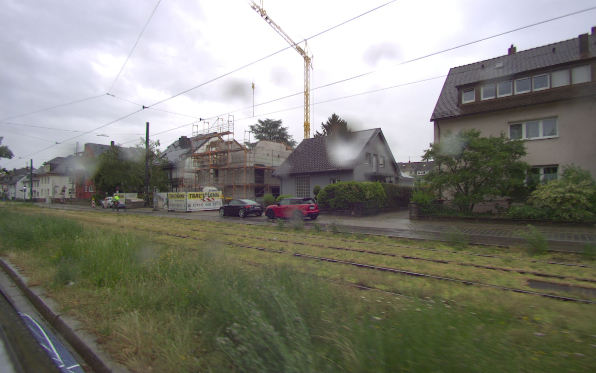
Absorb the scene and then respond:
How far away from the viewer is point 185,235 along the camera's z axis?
12406 mm

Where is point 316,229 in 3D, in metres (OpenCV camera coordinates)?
(0.92, 1.74, 12.50)

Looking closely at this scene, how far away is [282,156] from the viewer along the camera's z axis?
48494 mm

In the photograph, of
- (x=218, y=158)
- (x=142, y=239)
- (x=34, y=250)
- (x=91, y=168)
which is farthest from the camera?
(x=91, y=168)

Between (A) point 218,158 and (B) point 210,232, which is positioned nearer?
(B) point 210,232

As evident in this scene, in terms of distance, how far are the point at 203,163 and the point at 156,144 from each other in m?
7.65

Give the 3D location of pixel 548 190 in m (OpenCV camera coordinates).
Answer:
(12.71, 0.25, 15.43)

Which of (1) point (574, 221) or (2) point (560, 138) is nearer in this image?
(1) point (574, 221)

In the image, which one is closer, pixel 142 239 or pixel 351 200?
pixel 142 239

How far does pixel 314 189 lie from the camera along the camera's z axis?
2994cm

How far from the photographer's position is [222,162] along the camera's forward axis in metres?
40.2

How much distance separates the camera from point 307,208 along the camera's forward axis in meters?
19.1

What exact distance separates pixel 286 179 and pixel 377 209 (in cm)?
1154

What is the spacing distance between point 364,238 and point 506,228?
7.73m

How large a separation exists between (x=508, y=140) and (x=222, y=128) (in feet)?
97.5

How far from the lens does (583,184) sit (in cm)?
1459

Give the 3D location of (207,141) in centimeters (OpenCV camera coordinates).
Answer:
(-1352, -666, 4891)

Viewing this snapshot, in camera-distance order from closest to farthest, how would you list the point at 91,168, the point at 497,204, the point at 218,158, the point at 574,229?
the point at 574,229, the point at 497,204, the point at 218,158, the point at 91,168

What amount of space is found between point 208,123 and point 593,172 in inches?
1444

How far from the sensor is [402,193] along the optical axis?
27.5 meters

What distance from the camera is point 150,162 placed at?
44077 millimetres

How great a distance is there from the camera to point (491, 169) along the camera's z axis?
66.5ft

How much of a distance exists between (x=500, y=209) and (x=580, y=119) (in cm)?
644
